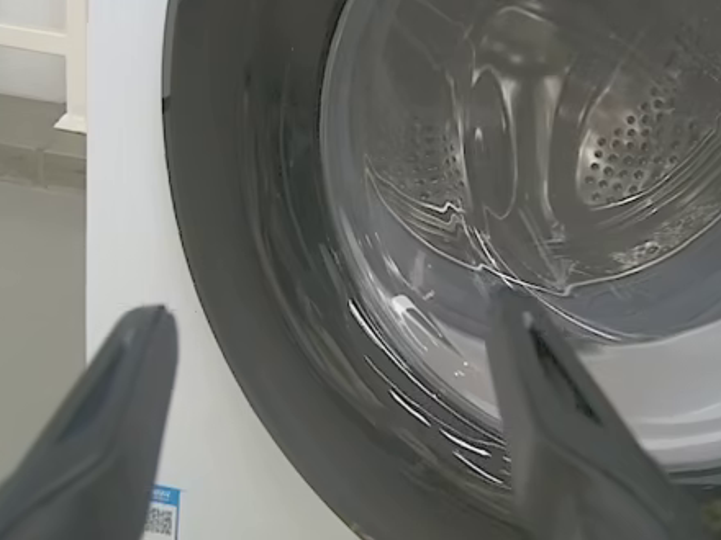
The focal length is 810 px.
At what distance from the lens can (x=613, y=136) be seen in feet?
1.53

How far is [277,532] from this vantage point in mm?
580

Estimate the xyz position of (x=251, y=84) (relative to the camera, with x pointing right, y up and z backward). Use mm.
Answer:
(-57, 99, -416)

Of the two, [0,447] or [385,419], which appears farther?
[0,447]

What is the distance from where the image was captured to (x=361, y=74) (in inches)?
17.53

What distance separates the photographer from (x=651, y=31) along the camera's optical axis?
43.3 centimetres

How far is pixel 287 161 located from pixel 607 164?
0.19m

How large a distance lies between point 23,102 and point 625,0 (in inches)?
45.61

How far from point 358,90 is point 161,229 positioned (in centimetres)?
14.4

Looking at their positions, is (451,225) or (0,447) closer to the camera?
(451,225)

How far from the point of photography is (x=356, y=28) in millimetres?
423

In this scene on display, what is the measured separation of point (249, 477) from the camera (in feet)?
1.84

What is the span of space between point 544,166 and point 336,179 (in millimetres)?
127

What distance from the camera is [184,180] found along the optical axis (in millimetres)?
435

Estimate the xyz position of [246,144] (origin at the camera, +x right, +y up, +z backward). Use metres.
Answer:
(-0.062, 0.068, -0.431)

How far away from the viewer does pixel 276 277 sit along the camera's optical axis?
463 mm

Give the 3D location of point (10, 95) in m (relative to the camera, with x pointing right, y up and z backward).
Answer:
(-0.595, 0.296, -1.327)

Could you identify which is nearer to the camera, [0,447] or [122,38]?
[122,38]

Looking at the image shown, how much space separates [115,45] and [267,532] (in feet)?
1.15

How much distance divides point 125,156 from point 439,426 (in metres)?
0.24

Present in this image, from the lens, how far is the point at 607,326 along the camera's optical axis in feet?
1.66
